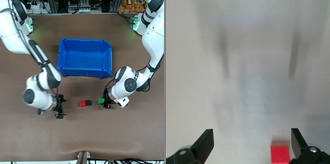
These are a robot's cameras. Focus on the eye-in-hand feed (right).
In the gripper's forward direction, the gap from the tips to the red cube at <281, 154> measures 10.0 cm.
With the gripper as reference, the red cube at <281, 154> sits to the right.
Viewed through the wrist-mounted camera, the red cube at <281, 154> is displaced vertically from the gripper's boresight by 10.3 cm down.
